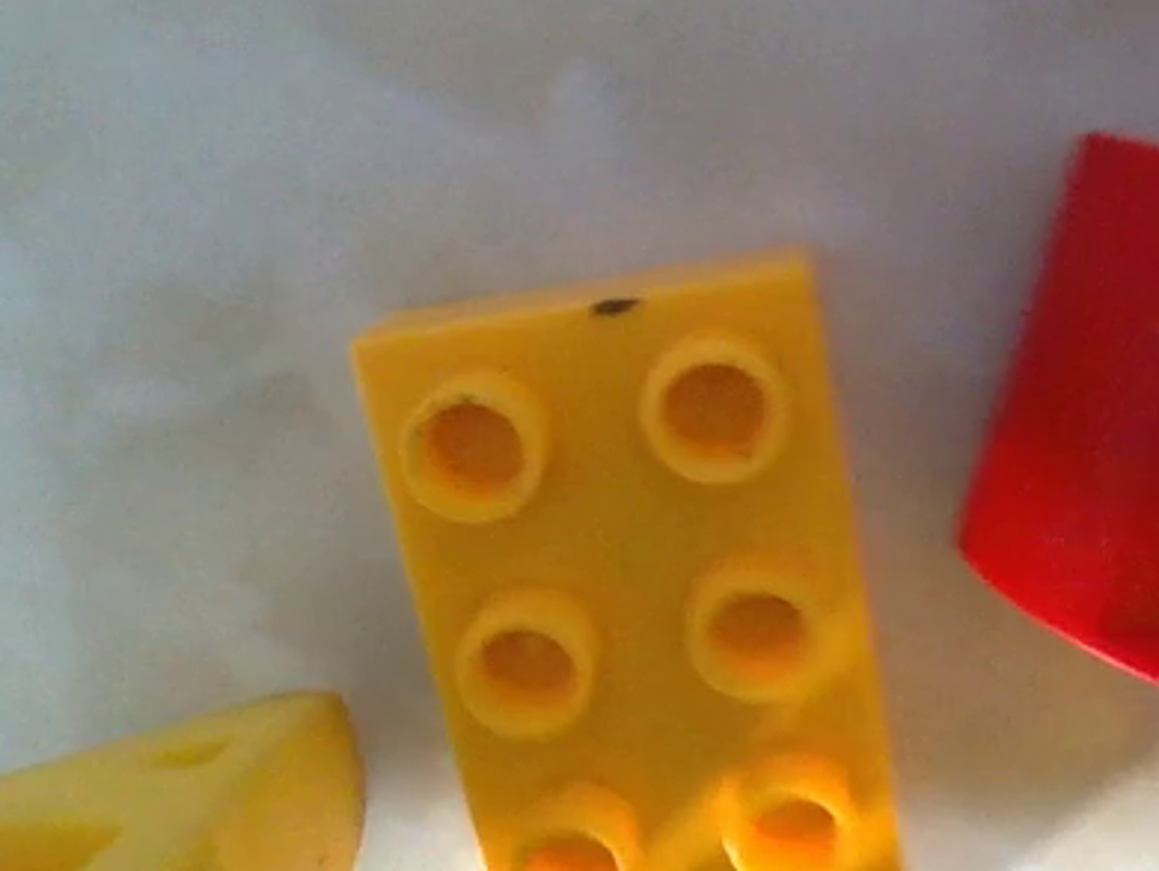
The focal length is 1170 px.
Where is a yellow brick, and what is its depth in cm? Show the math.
Location: (616, 486)
Edge pixels: (445, 710), (868, 640)
Apparent span = sqrt((868 - 445)^2 + (710 - 640)^2) = 429 px
True span: about 3.1 cm
Depth = focal length * true span / apparent span = 1170 * 3.1 / 429 = 8.5 cm
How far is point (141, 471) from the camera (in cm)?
9.0
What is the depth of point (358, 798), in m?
0.094
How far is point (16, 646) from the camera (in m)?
0.093
